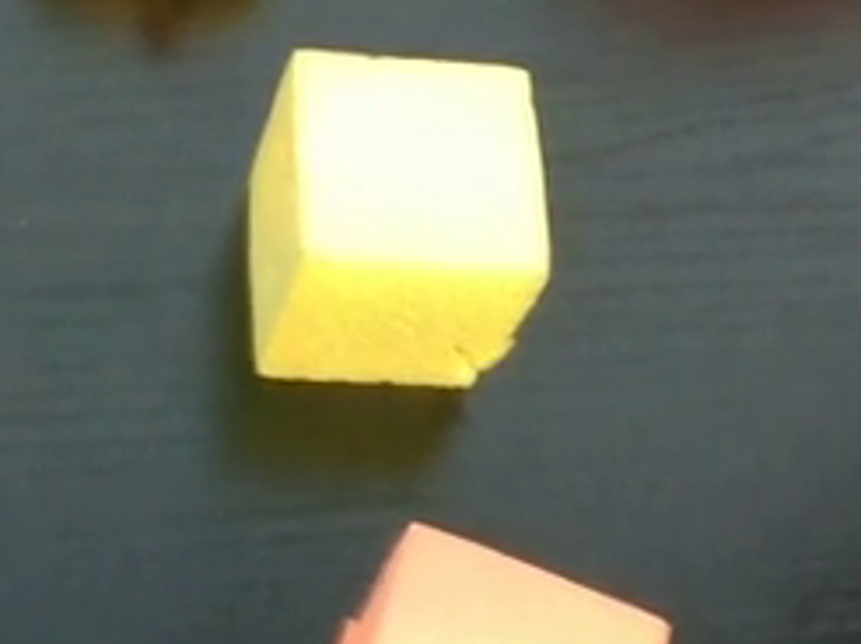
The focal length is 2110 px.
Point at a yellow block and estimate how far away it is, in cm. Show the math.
Pixel: (397, 211)
Endpoints: (392, 384), (406, 62)
Size in pixels = √((406 − 392)² + (384 − 62)²) = 322 px
True size ≈ 4.9 cm
Distance = focal length × true size ÷ size in pixels = 2110 × 4.9 ÷ 322 = 32.1 cm
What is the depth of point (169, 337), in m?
0.328
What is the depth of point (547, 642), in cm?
27.3
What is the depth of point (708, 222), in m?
0.356
